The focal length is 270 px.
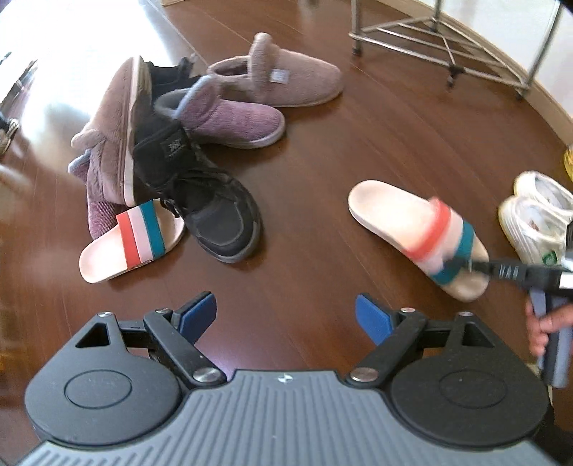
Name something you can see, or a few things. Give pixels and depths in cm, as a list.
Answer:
- metal rack (448, 39): 51.9 cm
- black sneaker (211, 204): 37.0 cm

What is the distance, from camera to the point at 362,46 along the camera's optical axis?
546mm

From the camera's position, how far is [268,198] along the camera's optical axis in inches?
17.17

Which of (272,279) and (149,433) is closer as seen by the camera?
(149,433)

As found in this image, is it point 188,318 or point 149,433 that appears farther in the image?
point 188,318

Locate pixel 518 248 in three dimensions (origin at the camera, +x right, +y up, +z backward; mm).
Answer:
(390, -23, -331)

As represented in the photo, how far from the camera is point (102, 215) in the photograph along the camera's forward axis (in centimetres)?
42.3

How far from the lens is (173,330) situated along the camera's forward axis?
0.082 m

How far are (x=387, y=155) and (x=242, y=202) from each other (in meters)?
0.258

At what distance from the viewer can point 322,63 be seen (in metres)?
0.453

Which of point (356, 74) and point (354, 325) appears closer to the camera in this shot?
point (354, 325)

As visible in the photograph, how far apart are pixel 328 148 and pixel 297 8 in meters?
0.649

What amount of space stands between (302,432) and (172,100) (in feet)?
1.708

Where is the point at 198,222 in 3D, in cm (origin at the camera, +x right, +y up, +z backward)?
(-13.0, 1.8, -37.2)

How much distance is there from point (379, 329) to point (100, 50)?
5.480ft

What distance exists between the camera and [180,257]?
42.7 centimetres

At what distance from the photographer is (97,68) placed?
80.1cm

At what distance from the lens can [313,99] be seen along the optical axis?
48.4 centimetres
